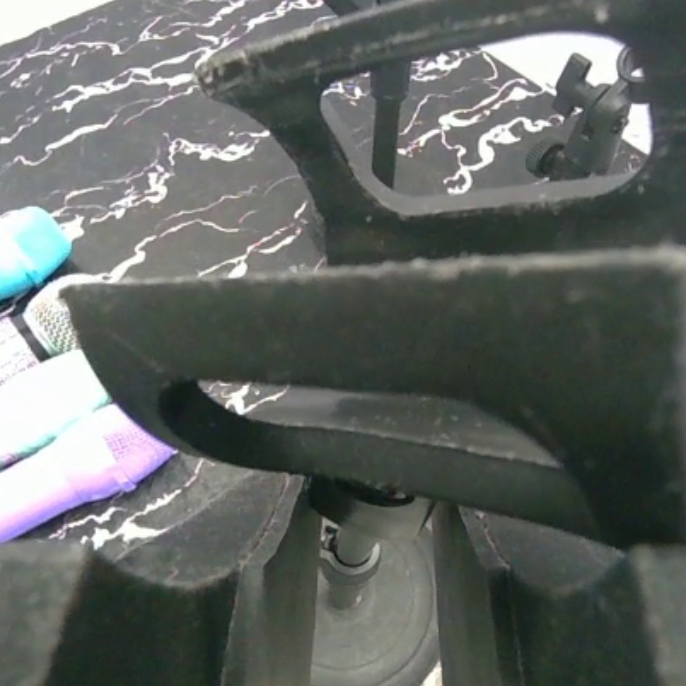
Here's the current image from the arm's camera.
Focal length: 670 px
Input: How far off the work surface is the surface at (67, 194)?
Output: Its height is 0.0 centimeters.
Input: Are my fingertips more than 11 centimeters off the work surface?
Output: yes
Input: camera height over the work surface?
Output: The camera is at 37.8 centimeters.
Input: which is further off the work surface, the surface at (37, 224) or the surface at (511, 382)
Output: It's the surface at (511, 382).
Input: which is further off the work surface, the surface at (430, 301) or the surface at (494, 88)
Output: The surface at (430, 301) is higher.
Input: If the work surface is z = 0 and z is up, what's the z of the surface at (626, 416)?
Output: Its height is 33.5 centimeters.
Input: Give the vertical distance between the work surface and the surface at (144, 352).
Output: It's 31.8 centimeters up.
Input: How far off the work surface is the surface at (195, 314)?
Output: Its height is 32.5 centimeters.
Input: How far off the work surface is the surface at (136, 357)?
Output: Its height is 31.6 centimeters.
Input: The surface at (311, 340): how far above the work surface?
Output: It's 32.8 centimeters up.
